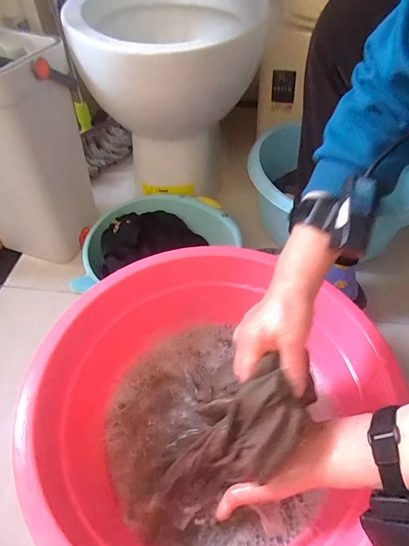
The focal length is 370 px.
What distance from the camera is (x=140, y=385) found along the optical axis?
1.879ft

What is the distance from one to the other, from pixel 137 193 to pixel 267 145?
14.07 inches

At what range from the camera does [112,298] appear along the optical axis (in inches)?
20.71

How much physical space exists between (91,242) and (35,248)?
0.713ft

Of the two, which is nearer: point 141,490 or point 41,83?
point 141,490

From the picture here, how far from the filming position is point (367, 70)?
1.101 feet

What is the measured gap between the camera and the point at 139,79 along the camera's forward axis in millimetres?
541

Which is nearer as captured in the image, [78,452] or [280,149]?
[78,452]

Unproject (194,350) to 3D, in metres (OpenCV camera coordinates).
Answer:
(-0.014, 0.125, 0.611)

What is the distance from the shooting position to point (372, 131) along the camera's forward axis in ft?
1.090

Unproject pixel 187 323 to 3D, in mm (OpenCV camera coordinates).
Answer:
(-26, 83, 624)

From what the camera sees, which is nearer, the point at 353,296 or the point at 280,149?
the point at 353,296

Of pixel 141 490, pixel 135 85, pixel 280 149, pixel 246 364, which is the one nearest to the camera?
pixel 246 364

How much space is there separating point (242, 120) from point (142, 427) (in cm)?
103.4

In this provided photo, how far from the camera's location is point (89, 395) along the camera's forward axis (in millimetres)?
554

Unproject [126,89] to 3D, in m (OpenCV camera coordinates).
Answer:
(-0.114, -0.274, 0.550)

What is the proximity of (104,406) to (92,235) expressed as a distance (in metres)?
0.321

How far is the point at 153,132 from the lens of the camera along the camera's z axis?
65.0cm

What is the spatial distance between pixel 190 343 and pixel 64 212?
464mm

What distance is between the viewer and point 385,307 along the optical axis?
787 mm

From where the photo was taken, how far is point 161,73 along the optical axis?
21.34 inches

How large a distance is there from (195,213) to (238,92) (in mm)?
243

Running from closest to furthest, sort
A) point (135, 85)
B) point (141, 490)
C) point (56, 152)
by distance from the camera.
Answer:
point (141, 490), point (135, 85), point (56, 152)
